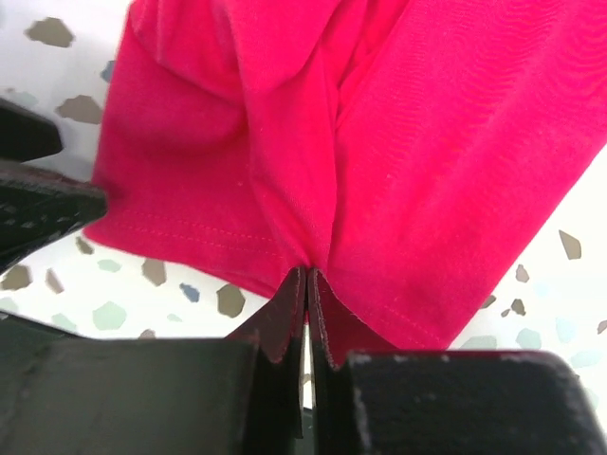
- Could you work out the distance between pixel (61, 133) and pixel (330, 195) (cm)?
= 12.4
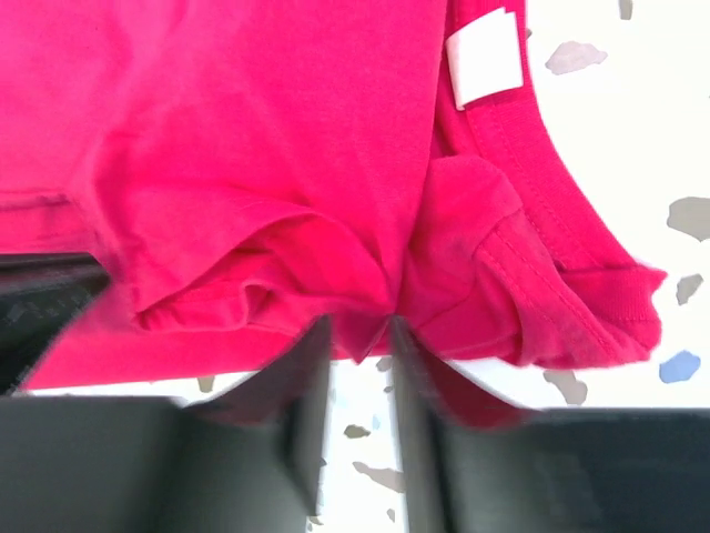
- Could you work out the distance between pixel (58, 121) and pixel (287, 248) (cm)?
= 13.5
